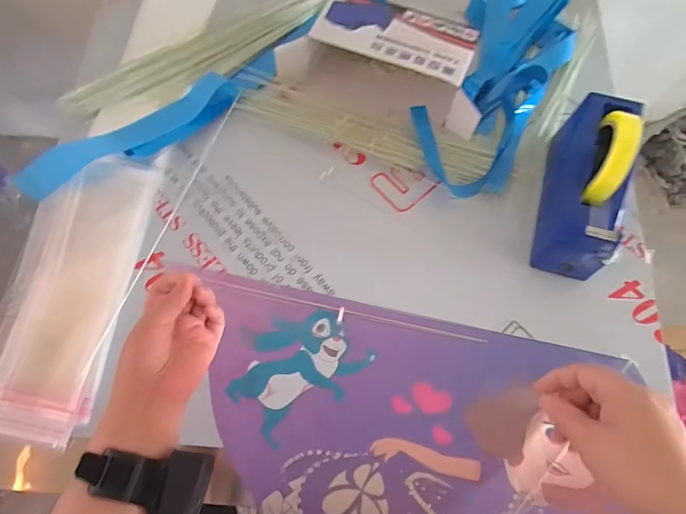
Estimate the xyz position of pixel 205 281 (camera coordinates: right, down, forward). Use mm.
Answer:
(-170, 31, 537)

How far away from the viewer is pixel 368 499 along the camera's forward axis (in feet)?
1.49

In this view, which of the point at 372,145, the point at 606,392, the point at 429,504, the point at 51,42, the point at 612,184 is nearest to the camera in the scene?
the point at 606,392

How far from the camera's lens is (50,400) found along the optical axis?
0.46 meters

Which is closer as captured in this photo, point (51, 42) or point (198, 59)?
point (198, 59)

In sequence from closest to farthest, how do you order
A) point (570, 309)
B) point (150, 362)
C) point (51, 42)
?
point (150, 362)
point (570, 309)
point (51, 42)

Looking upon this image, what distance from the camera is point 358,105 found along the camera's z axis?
0.70 meters

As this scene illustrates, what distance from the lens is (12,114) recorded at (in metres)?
1.06

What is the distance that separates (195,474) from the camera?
0.34 meters

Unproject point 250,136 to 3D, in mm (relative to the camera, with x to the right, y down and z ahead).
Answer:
(-133, -167, 635)

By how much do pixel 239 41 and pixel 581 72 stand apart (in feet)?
1.66

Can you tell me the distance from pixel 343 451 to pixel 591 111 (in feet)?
1.61

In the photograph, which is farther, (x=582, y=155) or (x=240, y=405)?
(x=582, y=155)

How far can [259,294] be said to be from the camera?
540mm

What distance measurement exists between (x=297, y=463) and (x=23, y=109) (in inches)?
43.95

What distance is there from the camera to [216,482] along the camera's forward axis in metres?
0.53

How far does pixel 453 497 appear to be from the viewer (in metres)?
0.46

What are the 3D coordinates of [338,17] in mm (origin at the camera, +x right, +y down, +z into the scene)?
(-8, -317, 623)

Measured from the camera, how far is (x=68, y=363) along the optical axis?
477mm

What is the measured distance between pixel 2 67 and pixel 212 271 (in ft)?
2.94

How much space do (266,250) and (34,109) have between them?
92.0cm

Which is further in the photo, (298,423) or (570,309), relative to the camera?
(570,309)

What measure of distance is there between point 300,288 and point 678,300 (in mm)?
998
